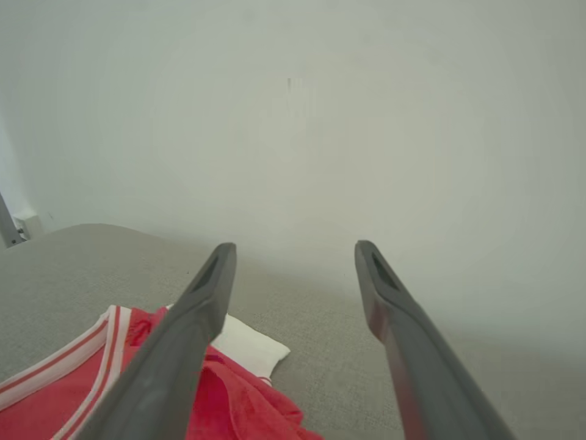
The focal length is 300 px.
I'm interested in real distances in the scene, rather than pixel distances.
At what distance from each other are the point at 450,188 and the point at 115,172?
2.319ft

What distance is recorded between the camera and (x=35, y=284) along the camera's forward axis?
40.0cm

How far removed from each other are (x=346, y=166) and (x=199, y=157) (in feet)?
0.940

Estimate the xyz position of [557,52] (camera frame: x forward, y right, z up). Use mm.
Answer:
(297, 278, 177)

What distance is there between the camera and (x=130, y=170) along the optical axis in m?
0.677

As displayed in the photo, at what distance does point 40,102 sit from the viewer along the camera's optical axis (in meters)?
0.759

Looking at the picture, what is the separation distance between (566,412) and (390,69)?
0.397 meters

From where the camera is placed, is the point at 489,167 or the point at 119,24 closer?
the point at 489,167

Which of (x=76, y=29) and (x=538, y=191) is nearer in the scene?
(x=538, y=191)

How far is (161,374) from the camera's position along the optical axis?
0.059 meters

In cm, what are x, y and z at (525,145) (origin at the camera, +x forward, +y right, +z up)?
(33.5, 27.3, 8.8)

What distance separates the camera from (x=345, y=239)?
486 millimetres

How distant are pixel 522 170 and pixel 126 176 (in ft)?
2.451

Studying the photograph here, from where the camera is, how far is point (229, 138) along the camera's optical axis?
0.525 meters

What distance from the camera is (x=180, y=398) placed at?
62mm

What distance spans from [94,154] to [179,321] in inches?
31.65

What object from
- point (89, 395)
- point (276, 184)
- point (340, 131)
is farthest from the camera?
point (276, 184)

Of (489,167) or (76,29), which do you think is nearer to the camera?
(489,167)

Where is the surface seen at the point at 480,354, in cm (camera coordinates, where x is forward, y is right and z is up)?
(27.0, 18.5, -13.2)

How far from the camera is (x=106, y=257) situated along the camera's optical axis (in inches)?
18.15

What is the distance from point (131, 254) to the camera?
1.537ft

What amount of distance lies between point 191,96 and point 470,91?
1.425ft

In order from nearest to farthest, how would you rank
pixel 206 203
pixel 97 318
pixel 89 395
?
pixel 89 395
pixel 97 318
pixel 206 203
